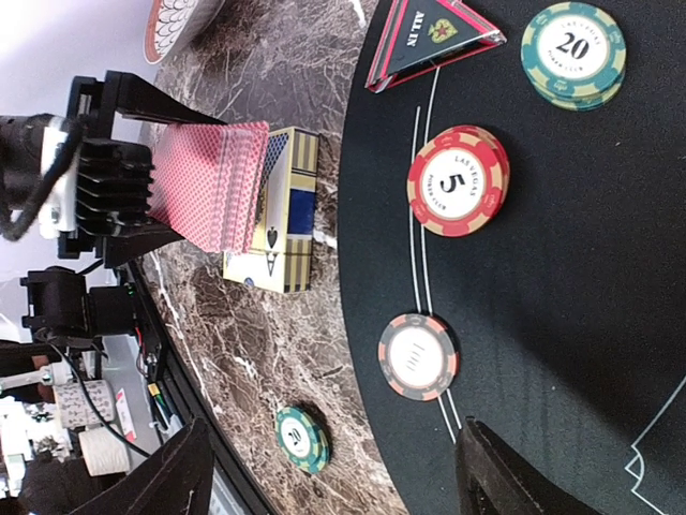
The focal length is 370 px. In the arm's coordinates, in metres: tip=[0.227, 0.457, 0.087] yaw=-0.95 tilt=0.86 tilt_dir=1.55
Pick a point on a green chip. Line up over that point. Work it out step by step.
Green chip: at (572, 42)
Spot straight below the gripper: (445, 384)
Gap right in the picture ≈ 0.063 m
Gap up in the picture ≈ 0.128 m
Picture right, in the arm's axes = (cos(yaw), sin(yaw)) = (cos(-0.95), sin(-0.95)) = (0.582, -0.813)
Picture up, in the arm's axes = (-sin(yaw), cos(yaw)) = (0.813, 0.582)
Move = gap right × picture right + gap up × picture up = 0.063 × (0.582, -0.813) + 0.128 × (0.813, 0.582) = (0.141, 0.023) m
Target = tip + move = (0.227, 0.457) + (0.141, 0.023) = (0.368, 0.480) m
Length of the move = √(0.141² + 0.023²) = 0.143 m
Lined up before moving (within 0.02 m)? 0.143 ≥ 0.02, so no
